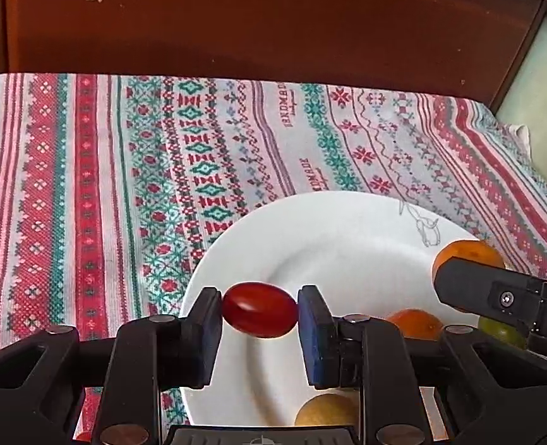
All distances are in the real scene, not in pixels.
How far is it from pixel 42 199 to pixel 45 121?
0.062 meters

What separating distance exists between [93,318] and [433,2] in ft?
1.048

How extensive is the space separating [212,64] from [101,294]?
19.1cm

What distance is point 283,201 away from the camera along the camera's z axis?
255 mm

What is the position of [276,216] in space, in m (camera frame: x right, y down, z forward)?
(0.002, -0.003, 0.248)

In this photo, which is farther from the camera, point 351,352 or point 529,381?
point 351,352

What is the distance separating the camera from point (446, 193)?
322mm

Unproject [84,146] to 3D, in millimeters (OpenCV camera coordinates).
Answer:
(-112, -44, 262)

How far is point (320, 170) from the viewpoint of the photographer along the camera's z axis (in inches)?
11.94

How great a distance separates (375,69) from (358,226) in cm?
16.1

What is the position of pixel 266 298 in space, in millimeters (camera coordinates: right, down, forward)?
(-2, 23, 144)

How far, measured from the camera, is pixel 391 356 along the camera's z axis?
3.46 inches

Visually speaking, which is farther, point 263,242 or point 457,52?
point 457,52

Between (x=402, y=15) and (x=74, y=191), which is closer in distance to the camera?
(x=74, y=191)

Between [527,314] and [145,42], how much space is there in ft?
0.917

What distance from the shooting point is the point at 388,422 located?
65mm

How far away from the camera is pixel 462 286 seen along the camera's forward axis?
161 millimetres

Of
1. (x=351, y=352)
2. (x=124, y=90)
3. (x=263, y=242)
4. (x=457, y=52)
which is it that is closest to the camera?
(x=351, y=352)

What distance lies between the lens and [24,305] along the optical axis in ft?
0.607

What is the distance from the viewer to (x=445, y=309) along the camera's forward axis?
0.797 feet

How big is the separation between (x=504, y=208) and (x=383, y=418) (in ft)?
1.003

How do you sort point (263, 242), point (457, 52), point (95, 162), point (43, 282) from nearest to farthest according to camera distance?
1. point (43, 282)
2. point (263, 242)
3. point (95, 162)
4. point (457, 52)

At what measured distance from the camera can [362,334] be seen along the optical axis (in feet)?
0.334
